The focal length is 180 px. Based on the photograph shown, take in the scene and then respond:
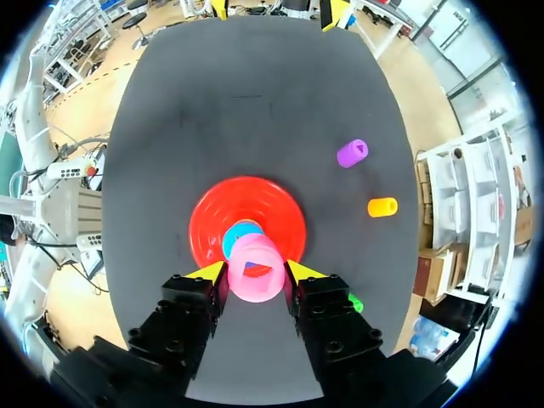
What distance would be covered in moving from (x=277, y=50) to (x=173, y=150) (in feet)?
1.007

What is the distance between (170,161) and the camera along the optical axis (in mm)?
265

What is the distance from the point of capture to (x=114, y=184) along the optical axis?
0.842 feet

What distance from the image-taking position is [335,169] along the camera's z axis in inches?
10.87

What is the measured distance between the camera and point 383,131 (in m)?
0.289

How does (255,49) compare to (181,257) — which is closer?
(181,257)

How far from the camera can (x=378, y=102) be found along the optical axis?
29.5cm

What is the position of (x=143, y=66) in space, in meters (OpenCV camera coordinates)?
(-0.300, -0.333, 0.283)

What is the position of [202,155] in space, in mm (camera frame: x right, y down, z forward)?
(-94, -69, 268)

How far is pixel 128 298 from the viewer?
9.46 inches

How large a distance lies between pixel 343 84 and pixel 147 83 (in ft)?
1.403

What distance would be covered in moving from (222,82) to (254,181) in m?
0.211

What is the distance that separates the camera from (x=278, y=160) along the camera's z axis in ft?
0.895

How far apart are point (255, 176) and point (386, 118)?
1.027 feet

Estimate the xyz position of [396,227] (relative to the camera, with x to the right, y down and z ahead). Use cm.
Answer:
(25.7, 5.5, 27.1)

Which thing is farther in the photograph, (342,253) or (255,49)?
(255,49)

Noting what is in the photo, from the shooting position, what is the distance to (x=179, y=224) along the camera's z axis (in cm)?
25.8

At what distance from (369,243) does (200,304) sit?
293mm

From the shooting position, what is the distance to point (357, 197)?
0.274 metres

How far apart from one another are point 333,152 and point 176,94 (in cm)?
31.1
